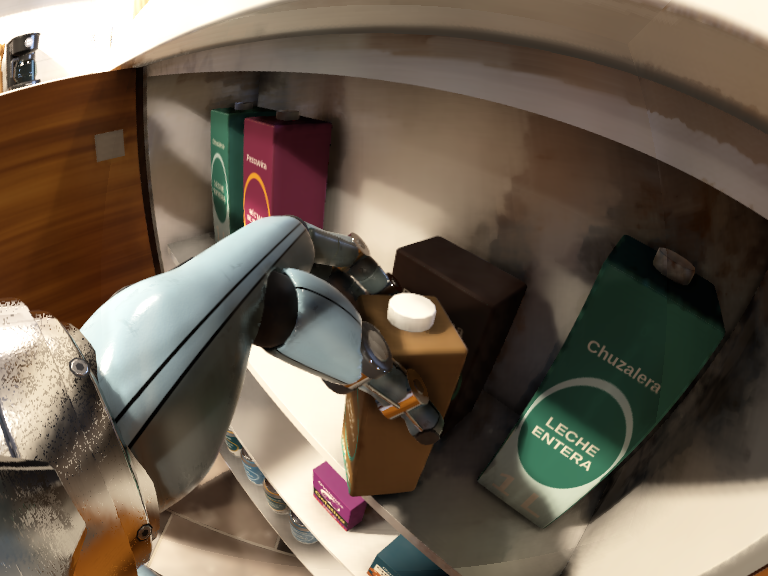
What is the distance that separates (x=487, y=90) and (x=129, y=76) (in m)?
0.47

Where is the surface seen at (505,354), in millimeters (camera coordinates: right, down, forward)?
(109, 60, 308)

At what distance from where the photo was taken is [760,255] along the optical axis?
5.33 inches

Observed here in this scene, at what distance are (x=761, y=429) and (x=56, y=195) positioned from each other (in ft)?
2.10

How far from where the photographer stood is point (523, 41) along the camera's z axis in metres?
0.07

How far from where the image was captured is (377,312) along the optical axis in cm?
18.5

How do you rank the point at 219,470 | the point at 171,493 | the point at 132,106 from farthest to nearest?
1. the point at 219,470
2. the point at 132,106
3. the point at 171,493

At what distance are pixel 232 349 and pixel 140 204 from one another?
48.2cm

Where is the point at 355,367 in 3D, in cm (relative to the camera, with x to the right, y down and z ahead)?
(-1.0, 2.9, 12.8)

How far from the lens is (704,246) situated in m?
0.17

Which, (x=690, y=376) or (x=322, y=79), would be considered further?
(x=322, y=79)

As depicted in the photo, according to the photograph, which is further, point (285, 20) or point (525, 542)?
point (525, 542)

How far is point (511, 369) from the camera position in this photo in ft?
1.01

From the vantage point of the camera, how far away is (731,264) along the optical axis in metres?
0.15

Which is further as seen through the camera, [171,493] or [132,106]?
[132,106]

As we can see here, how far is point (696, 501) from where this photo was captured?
0.10 m

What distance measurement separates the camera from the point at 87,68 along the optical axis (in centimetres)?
128.8

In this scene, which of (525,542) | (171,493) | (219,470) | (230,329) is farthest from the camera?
(219,470)

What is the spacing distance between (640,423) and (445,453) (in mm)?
164

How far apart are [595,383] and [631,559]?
0.329 ft

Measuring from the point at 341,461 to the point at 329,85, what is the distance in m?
0.38

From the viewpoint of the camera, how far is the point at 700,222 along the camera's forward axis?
0.16 metres

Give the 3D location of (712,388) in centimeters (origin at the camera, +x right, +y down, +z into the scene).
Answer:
(20.4, 6.3, 15.2)
